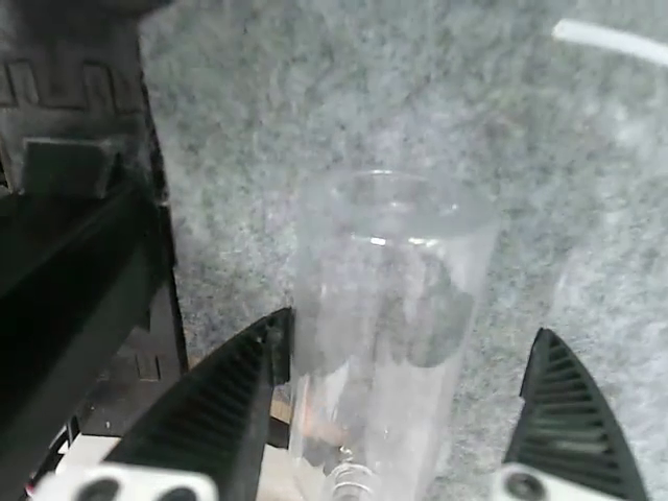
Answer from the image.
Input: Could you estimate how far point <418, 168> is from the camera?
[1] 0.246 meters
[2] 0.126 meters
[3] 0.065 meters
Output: [2] 0.126 meters
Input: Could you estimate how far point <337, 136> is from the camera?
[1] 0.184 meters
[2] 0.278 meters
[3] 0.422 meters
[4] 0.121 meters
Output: [4] 0.121 meters
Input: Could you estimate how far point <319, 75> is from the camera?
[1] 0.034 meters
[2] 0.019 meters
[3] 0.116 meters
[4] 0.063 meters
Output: [3] 0.116 meters
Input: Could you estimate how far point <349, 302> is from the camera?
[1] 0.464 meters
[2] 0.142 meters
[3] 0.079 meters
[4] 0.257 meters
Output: [2] 0.142 meters
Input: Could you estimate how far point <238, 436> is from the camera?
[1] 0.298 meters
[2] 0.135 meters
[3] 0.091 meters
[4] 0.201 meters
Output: [3] 0.091 meters
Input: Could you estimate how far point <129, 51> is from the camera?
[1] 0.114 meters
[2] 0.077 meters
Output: [1] 0.114 meters
